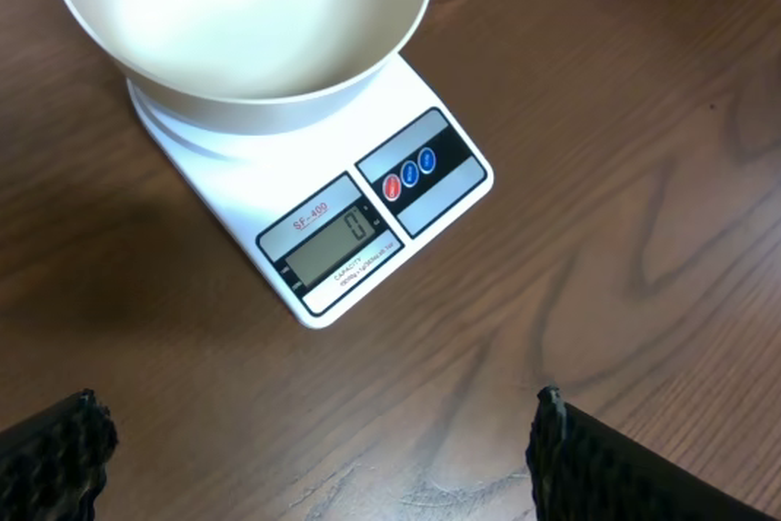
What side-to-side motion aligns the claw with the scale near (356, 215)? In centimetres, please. Estimate: 1.8 centimetres to the right.
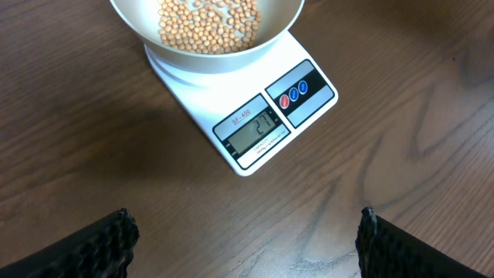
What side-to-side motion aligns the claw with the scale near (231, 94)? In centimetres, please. Estimate: 1.8 centimetres to the left.
